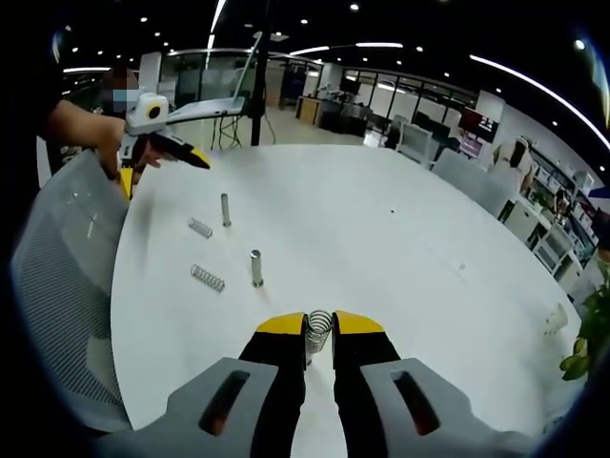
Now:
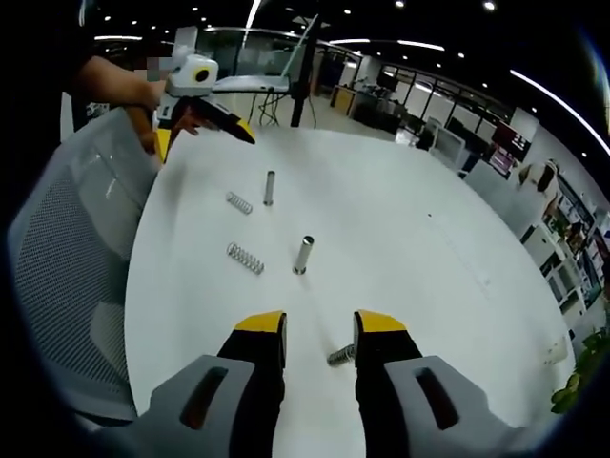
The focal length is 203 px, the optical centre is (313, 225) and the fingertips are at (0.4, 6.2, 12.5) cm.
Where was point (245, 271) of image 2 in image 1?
[208, 290]
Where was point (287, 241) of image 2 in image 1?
[245, 258]
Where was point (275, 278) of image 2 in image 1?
[236, 293]
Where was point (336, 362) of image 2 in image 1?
[307, 364]
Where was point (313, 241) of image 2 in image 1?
[260, 254]
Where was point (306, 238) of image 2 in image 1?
[253, 252]
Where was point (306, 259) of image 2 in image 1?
[260, 271]
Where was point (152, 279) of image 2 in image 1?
[132, 306]
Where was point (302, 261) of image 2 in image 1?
[258, 275]
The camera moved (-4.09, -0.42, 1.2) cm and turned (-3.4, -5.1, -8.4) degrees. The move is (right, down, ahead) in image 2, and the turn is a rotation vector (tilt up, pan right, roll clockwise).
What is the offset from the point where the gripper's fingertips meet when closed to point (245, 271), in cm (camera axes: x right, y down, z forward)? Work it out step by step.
In image 1: (208, 290)
Lens distortion: too large to triangulate
Estimated depth ≈ 22.6 cm
Right of the camera ≈ -8.0 cm
Down from the camera ≈ 5.5 cm
Offset = (right, down, depth) - fingertips = (-8.0, 5.5, 22.6) - (0.4, 6.2, 12.5) = (-8.4, -0.7, 10.1) cm
Would closing now pinch that exact spot? no
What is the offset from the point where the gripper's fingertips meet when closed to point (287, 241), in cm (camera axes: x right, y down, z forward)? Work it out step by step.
In image 1: (245, 258)
Lens distortion: too large to triangulate
Estimated depth ≈ 27.6 cm
Right of the camera = (x - centre x) * depth / focal length = (287 - 313) * 27.6 / 203 = -3.5 cm
Down from the camera = (y - centre y) * depth / focal length = (241 - 225) * 27.6 / 203 = 2.2 cm
Offset = (right, down, depth) - fingertips = (-3.5, 2.2, 27.6) - (0.4, 6.2, 12.5) = (-3.9, -4.0, 15.1) cm
Would closing now pinch that exact spot? no
